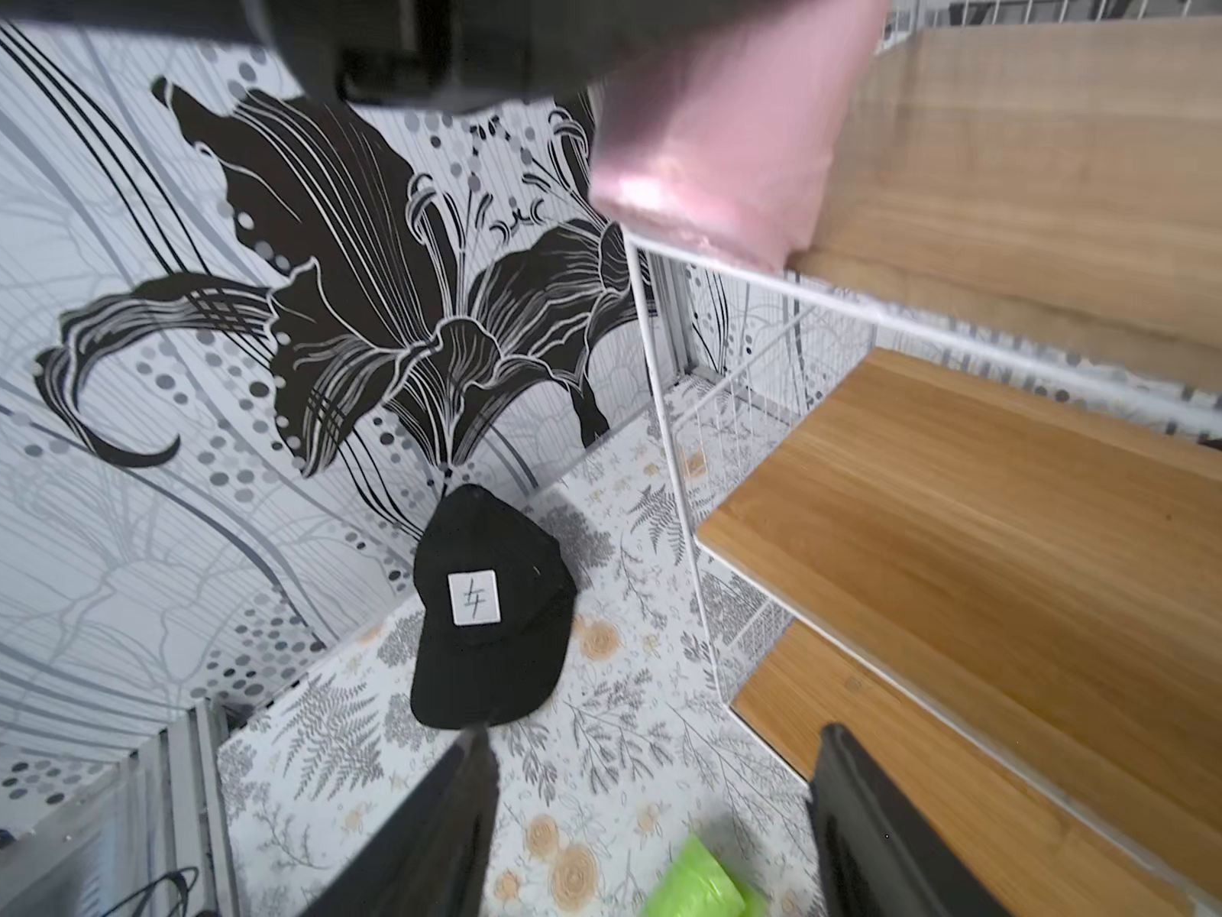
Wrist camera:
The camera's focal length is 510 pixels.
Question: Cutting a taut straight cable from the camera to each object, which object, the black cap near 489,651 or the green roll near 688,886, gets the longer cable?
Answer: the black cap

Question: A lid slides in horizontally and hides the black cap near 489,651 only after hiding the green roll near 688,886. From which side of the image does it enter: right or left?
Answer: right

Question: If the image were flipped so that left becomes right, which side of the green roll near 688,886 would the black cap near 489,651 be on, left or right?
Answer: right

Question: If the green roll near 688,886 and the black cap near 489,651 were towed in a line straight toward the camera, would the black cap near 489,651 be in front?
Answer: no

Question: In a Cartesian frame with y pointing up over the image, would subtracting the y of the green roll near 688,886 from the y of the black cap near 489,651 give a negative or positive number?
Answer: positive

